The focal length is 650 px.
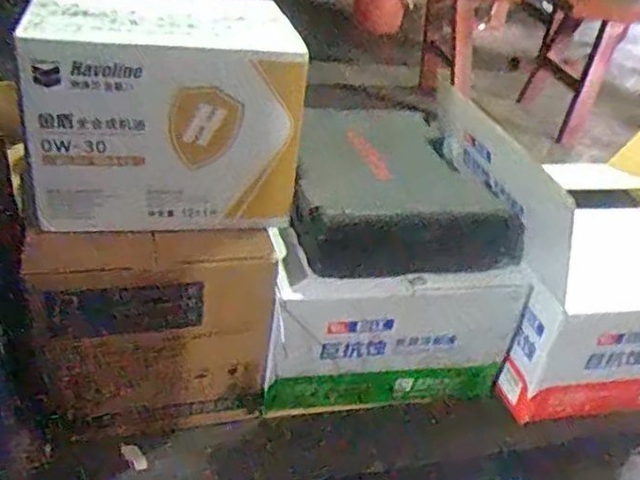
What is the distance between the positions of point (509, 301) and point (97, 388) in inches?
25.46

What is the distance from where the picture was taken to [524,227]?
108.9 cm

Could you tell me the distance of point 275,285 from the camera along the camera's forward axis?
3.021ft

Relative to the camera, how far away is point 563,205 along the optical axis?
1.073 meters

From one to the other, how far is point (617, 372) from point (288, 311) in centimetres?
58.7

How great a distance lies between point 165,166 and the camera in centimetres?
86.3

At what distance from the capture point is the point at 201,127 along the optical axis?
2.759 ft

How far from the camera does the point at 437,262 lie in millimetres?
1055

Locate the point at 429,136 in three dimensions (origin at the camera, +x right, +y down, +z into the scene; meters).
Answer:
(0.197, -0.187, 1.168)

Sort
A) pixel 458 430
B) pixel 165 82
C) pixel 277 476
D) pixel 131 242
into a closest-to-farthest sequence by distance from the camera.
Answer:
1. pixel 165 82
2. pixel 131 242
3. pixel 277 476
4. pixel 458 430

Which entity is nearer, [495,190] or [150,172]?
[150,172]

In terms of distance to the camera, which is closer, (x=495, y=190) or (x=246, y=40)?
(x=246, y=40)

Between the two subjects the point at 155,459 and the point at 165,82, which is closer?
the point at 165,82

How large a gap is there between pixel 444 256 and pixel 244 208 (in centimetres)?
34.7

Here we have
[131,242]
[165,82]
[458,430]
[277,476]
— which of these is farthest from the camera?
[458,430]

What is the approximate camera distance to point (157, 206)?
0.894 meters

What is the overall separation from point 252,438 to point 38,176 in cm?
51.1

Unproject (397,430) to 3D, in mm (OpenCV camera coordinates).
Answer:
(131, 324, 1110)

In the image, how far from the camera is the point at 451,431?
1130 mm

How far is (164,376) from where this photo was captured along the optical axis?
94.3 cm

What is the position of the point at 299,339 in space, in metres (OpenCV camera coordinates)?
(-0.031, 0.150, 0.977)

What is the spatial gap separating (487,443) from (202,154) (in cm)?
70.6

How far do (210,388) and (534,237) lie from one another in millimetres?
580
